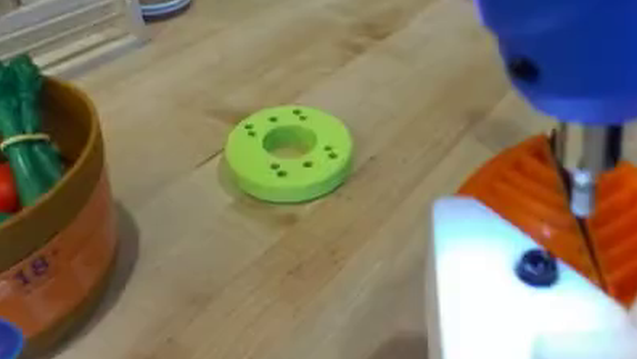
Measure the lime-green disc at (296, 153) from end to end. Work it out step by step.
Real span: about 8.5 cm
Opposite edges: (226, 153), (351, 153)
Span in the image = 351 - 226 = 125 px
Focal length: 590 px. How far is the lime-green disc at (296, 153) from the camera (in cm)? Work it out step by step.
Distance = focal length * real span / span in the image = 590 * 8.5 / 125 = 40.1 cm
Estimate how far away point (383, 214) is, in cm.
39.1
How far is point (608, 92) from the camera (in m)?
0.08
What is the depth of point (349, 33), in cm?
58.1
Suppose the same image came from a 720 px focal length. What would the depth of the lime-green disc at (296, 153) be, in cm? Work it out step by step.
Distance = focal length * real span / span in the image = 720 * 8.5 / 125 = 49.0 cm
